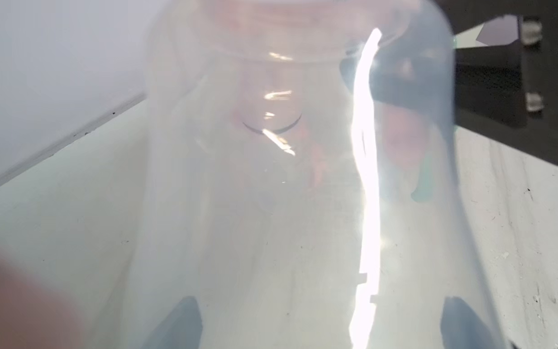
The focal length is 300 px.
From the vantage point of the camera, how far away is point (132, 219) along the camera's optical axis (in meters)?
0.397

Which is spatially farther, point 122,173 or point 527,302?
point 122,173

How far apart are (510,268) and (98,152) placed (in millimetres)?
535

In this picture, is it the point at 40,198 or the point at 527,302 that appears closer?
the point at 527,302

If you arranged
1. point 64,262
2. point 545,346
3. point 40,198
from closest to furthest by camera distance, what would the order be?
point 545,346, point 64,262, point 40,198

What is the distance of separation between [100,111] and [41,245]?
0.199 metres

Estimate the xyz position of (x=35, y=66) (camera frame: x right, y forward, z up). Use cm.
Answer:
(-29.7, 41.3, 12.9)

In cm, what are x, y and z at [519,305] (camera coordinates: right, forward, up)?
(25.6, 30.7, -13.0)

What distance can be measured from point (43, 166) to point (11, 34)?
153 millimetres

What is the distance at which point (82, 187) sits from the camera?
425 millimetres

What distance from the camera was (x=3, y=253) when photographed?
386 mm

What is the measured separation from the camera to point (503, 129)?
0.293 ft

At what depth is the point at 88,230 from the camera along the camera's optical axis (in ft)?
1.291

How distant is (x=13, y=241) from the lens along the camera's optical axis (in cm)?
39.3

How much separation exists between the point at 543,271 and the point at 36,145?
26.01 inches

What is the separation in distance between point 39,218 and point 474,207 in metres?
0.525

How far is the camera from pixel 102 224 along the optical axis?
0.396 meters

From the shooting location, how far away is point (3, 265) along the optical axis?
0.379 metres

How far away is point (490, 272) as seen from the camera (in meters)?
0.327

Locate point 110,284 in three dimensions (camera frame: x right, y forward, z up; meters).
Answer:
(-0.169, 0.360, -0.102)

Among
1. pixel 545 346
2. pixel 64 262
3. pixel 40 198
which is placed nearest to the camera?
pixel 545 346

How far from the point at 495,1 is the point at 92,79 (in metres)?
0.521
